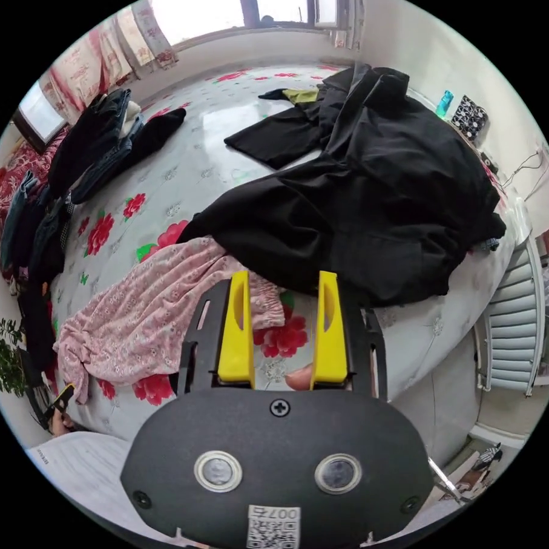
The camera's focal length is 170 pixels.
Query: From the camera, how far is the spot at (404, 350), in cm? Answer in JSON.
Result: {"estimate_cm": 21.4}
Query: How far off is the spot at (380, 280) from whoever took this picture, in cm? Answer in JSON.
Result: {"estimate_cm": 23.7}
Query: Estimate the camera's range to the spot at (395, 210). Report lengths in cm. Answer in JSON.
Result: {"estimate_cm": 24.5}
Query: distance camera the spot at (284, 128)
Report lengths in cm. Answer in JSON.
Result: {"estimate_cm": 36.3}
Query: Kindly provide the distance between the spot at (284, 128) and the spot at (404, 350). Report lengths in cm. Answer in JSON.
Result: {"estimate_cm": 57.5}
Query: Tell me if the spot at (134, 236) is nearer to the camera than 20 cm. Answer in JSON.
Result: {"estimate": false}
